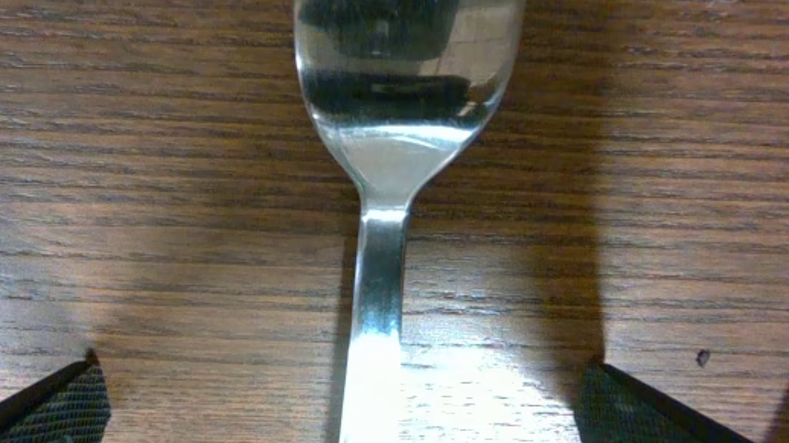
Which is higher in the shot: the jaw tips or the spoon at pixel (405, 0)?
In the shot, the spoon at pixel (405, 0) appears higher than the jaw tips.
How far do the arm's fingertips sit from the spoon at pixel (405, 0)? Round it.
3 inches in a straight line.
